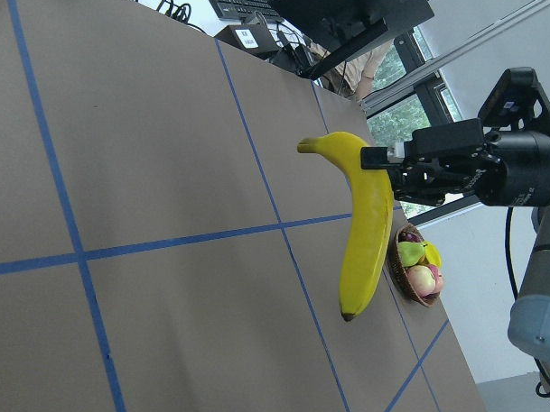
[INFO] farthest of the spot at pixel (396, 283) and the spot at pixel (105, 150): the spot at pixel (396, 283)
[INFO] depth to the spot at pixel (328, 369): 70.6cm
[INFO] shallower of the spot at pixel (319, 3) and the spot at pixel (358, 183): the spot at pixel (358, 183)
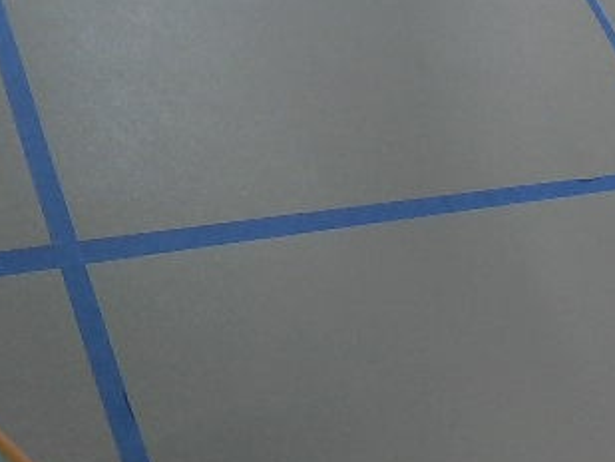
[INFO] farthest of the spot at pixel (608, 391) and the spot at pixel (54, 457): the spot at pixel (608, 391)
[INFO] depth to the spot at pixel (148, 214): 38.8cm
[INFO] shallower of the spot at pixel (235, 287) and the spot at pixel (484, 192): the spot at pixel (235, 287)
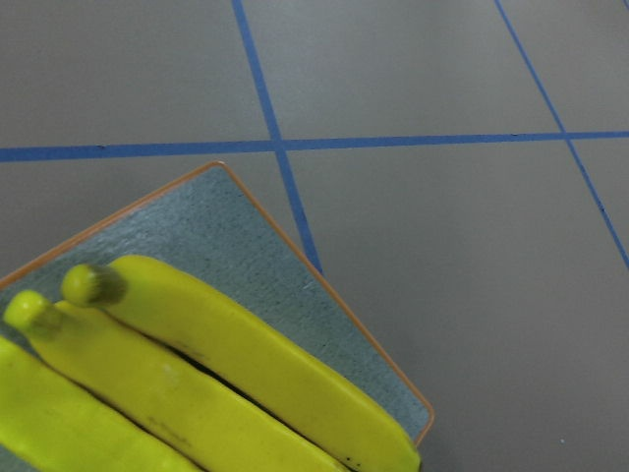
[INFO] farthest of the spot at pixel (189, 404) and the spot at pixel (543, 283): the spot at pixel (543, 283)
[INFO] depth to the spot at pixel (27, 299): 19.4cm
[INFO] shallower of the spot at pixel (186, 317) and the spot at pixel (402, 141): the spot at pixel (186, 317)
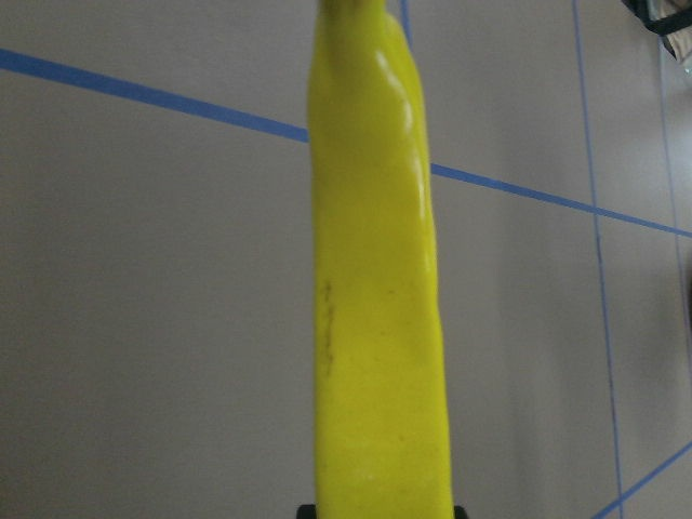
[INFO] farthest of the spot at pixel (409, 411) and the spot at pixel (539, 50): the spot at pixel (539, 50)
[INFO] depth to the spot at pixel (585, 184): 69.9cm
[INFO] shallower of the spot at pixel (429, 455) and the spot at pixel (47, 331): the spot at pixel (429, 455)
